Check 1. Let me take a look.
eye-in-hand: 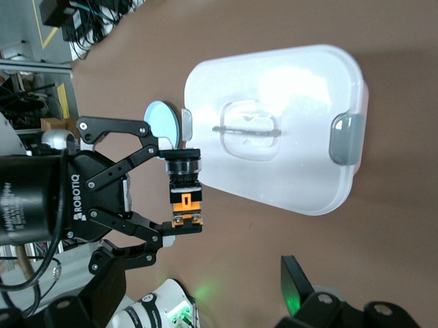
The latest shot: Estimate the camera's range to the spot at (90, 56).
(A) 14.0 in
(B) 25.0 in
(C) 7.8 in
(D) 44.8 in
D
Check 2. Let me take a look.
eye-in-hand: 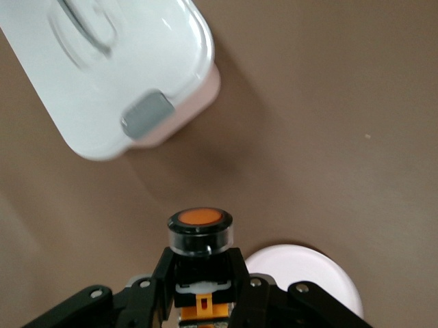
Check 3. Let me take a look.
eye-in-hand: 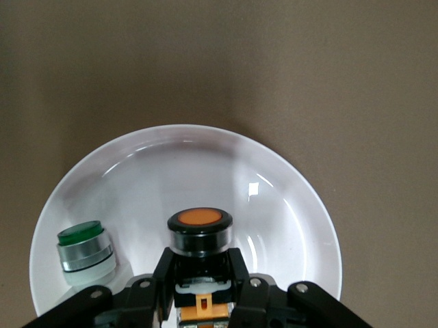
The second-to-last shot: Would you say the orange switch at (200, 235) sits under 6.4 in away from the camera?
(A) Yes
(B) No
A
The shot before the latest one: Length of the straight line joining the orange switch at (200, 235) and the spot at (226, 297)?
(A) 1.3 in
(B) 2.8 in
A
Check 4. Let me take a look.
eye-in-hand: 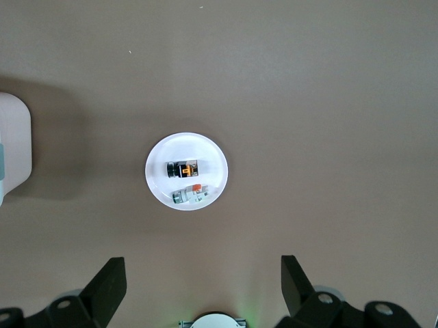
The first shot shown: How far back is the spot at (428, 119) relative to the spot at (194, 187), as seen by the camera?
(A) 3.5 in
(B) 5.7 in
B
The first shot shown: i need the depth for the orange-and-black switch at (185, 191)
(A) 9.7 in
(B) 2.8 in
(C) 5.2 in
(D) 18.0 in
A
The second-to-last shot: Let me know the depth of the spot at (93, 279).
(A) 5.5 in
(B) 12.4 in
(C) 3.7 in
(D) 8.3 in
A
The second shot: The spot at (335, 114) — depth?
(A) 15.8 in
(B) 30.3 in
A
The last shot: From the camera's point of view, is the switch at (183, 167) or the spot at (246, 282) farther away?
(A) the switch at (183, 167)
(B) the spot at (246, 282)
B
